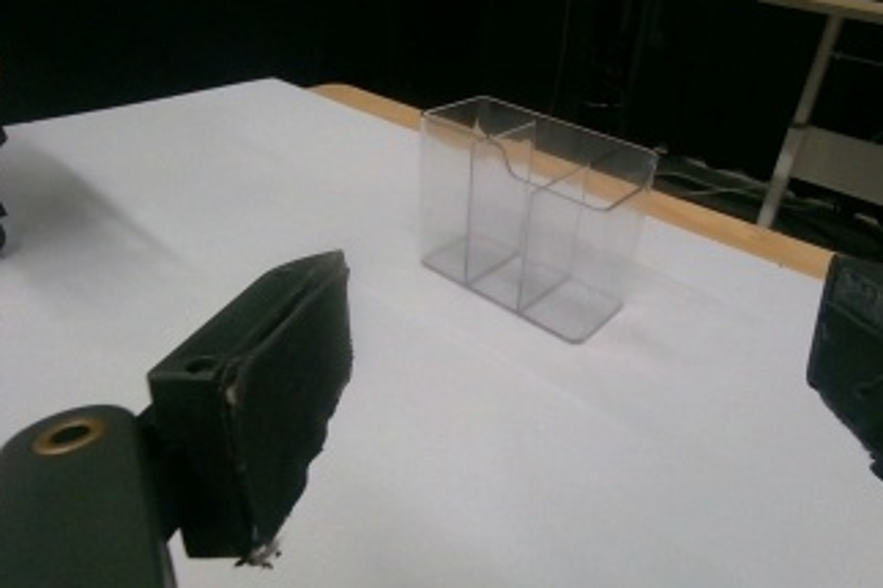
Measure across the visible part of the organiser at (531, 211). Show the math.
True size ≈ 11.5 cm
Edge pixels: (493, 302), (552, 120)
Apparent size = √((552 − 493)² + (302 − 120)²) = 191 px
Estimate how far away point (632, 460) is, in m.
0.269
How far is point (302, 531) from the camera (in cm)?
22.5
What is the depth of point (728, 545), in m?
0.237
